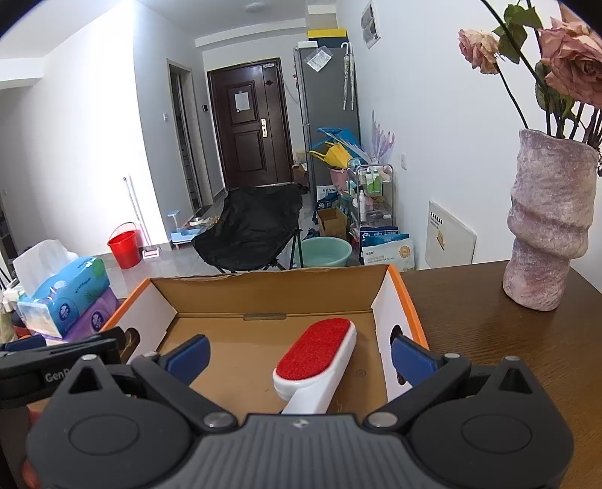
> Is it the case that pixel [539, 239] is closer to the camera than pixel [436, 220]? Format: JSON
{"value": true}
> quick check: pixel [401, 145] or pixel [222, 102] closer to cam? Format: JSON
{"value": "pixel [401, 145]"}
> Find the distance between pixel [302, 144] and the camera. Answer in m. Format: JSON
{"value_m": 4.0}
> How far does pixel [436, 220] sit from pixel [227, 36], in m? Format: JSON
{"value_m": 4.1}
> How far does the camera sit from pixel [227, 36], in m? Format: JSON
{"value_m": 2.9}
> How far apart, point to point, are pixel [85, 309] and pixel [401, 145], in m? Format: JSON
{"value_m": 1.7}
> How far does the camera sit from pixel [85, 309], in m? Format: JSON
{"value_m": 0.3}
